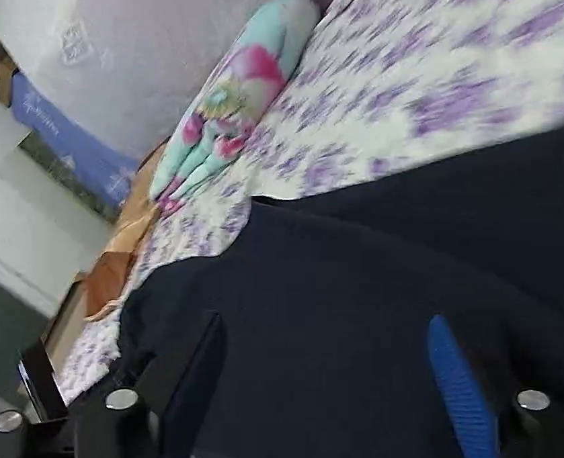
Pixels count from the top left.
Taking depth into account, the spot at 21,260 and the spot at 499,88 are 202.8 cm apart.
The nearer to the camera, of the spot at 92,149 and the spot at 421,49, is the spot at 421,49.
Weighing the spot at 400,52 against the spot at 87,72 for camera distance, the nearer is the spot at 400,52.
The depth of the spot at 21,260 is 168.5 cm.
